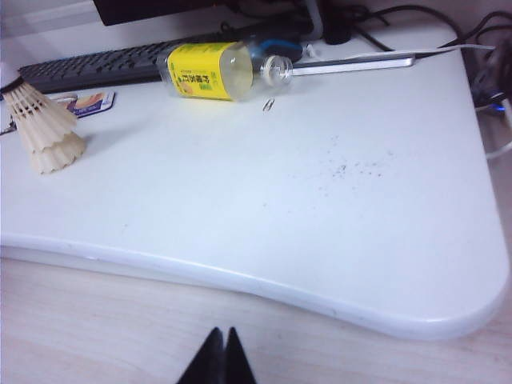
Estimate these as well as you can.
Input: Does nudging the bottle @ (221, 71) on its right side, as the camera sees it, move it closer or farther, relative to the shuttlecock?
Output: Closer
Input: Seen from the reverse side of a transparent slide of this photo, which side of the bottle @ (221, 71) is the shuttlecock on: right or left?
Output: Right
